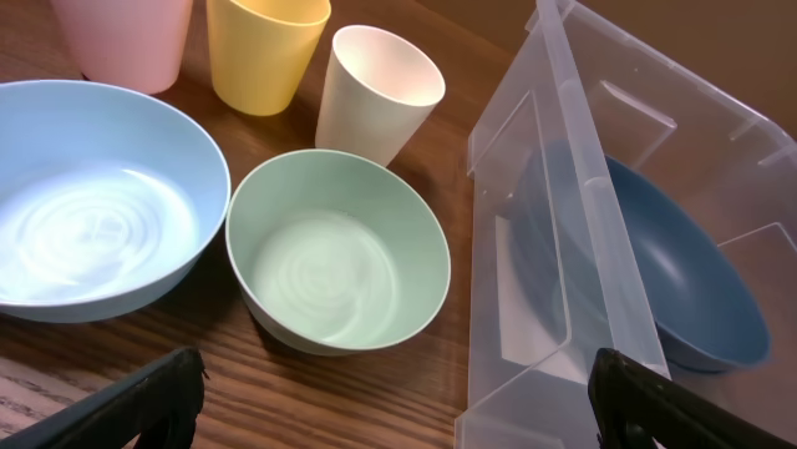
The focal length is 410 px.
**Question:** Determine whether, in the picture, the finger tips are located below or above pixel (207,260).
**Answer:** below

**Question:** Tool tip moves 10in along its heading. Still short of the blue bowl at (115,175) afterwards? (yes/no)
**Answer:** no

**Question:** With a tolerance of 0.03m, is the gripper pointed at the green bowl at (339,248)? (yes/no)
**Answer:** no

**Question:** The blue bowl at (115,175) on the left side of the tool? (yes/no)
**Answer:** yes

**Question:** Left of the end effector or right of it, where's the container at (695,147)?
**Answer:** right

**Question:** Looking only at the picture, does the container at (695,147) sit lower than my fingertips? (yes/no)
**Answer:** no

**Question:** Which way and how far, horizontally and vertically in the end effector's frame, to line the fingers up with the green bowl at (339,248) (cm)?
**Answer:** 3.8cm left / 5.2cm down

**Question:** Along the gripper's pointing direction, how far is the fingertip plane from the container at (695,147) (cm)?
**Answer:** 31.0cm

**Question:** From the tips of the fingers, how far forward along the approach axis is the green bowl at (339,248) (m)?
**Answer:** 0.150m

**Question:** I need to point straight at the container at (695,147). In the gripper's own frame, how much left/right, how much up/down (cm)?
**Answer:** 28.4cm right / 3.0cm down

